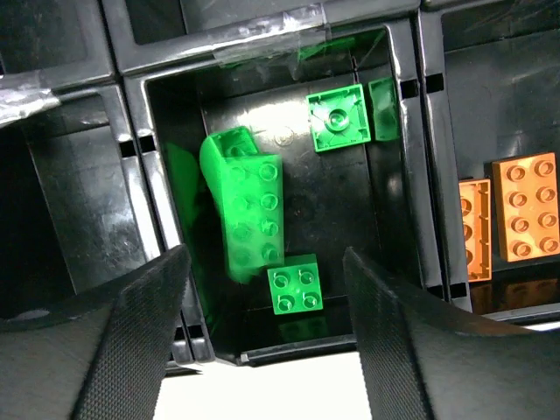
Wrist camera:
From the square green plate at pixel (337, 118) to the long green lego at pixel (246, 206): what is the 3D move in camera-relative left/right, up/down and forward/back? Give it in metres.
0.051 left / 0.050 down / 0.005 back

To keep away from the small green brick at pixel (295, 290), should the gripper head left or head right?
left

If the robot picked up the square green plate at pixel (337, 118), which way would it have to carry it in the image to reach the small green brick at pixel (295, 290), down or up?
down

